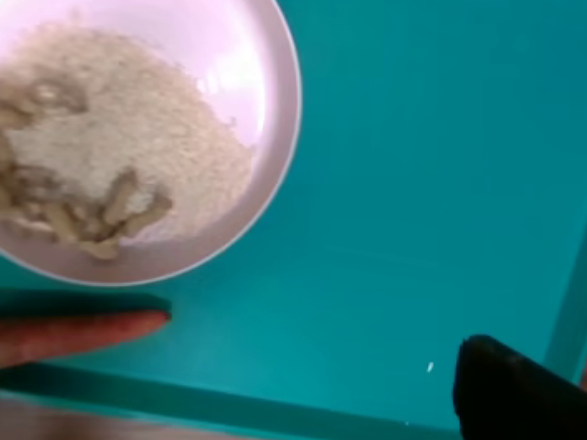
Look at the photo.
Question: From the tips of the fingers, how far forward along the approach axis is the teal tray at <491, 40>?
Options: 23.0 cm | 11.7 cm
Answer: 23.0 cm

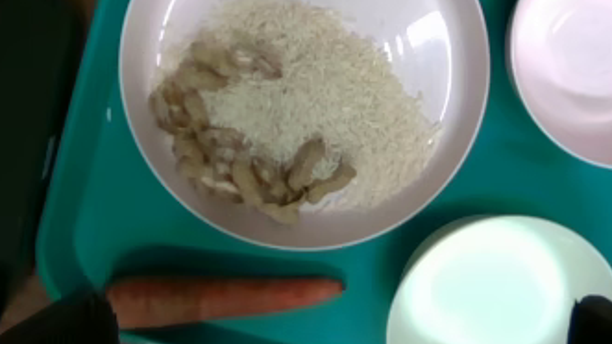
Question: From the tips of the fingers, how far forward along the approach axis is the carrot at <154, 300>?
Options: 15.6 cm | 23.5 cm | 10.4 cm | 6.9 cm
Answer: 15.6 cm

